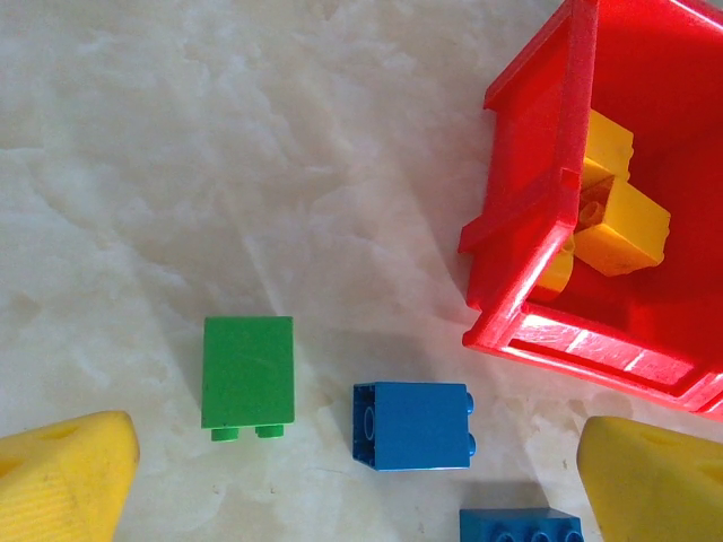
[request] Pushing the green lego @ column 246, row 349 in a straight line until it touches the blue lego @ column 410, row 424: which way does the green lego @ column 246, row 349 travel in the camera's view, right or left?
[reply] right
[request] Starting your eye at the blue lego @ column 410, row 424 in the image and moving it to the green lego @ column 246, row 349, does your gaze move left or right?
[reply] left
